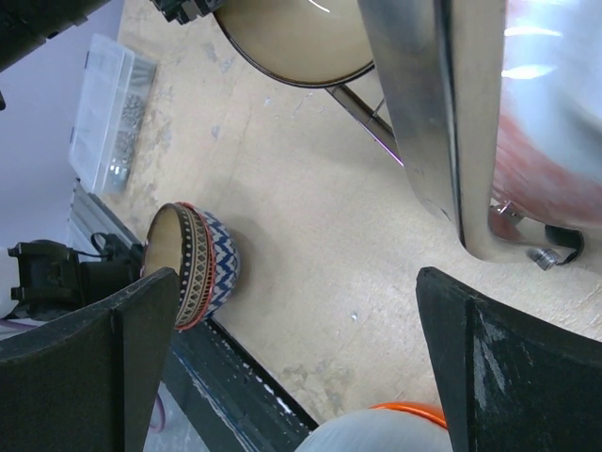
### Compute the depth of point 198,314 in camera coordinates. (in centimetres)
It's roughly 34.7 centimetres from the lens.

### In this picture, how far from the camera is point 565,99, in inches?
Close to 8.4 inches.

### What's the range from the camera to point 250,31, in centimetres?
The camera is 22.7 centimetres from point 250,31.

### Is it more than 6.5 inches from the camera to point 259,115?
yes

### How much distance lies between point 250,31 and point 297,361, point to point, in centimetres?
About 25.1 centimetres, straight-line.

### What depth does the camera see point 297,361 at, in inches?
That's 13.5 inches.

